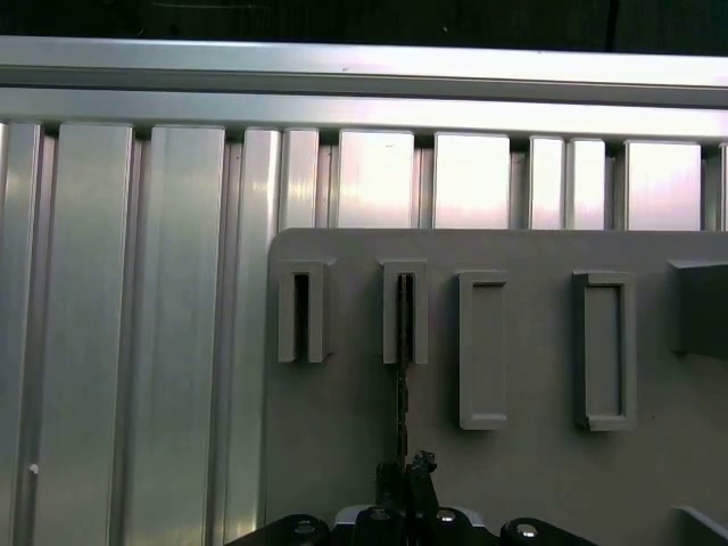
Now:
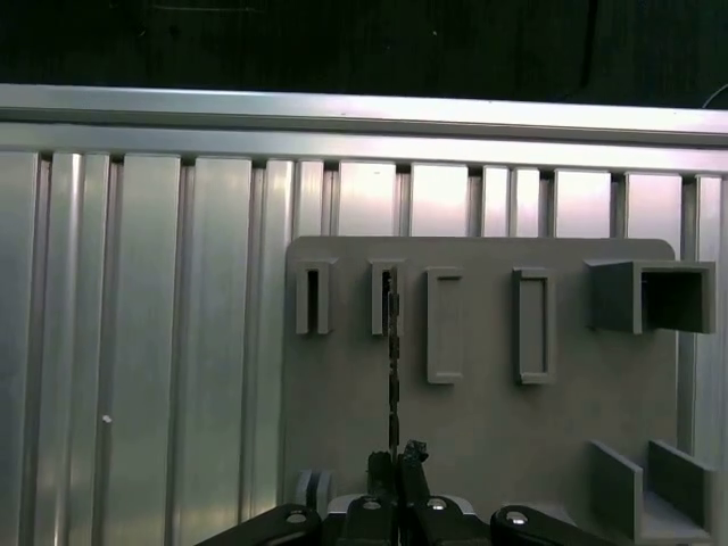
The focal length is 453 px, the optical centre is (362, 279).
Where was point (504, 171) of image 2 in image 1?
[558, 142]
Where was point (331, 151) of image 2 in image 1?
[329, 118]
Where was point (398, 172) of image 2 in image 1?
[417, 145]
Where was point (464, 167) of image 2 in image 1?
[505, 138]
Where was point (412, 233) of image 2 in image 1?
[435, 225]
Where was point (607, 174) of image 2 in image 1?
[696, 147]
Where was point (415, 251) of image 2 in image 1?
[441, 249]
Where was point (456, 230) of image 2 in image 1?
[494, 221]
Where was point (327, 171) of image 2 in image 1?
[323, 144]
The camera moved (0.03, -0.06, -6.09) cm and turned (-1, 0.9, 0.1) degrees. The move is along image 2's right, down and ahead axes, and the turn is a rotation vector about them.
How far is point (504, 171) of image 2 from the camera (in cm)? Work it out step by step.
Same point in image 1: (558, 142)
Lens distortion: small
With the camera's turn undone = (558, 142) rotated by (1, -0.9, -0.1) degrees = (550, 134)
Shift in x = 550 - 504 = 46 px
Pixels from centre = 550 - 362 = 188 px
Depth = (focal length * move right - pixels from centre * move ahead) / shift = (453 * 0.03 - 188 * (-6.09)) / 46 = (13.59 - (-1144.92)) / 46 = 1158.51 / 46 = 25.2 cm
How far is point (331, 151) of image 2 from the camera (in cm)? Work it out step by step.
Same point in image 1: (329, 118)
Lens distortion: small
With the camera's turn undone = (329, 118) rotated by (1, -0.9, -0.1) degrees = (321, 109)
Shift in y = 109 - 151 = -42 px
Pixels from centre = 109 - 279 = -170 px
Depth = (focal length * move down - pixels from centre * move ahead) / shift = (453 * (-0.06) - (-170) * (-6.09)) / (-42) = (-27.18 - 1035.3) / (-42) = -1062.48 / (-42) = 25.3 cm
